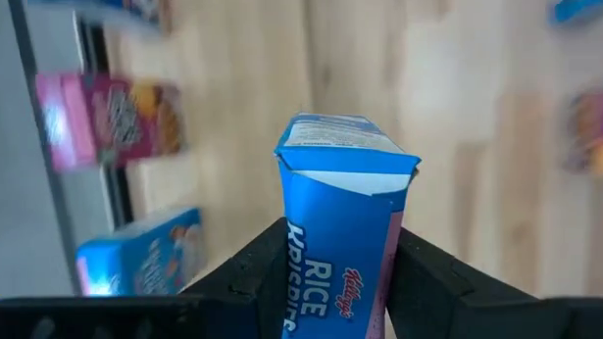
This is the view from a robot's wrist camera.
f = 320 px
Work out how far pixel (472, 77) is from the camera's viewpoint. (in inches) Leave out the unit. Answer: 12.8
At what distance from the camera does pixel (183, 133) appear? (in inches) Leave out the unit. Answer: 13.4
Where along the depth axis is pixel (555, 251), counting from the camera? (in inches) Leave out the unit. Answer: 13.1
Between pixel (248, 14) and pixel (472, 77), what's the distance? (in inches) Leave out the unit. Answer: 9.3
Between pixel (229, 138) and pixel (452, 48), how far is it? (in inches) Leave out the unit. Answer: 9.8
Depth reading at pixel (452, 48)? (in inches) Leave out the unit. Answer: 12.8
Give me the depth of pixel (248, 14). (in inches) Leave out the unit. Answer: 12.5
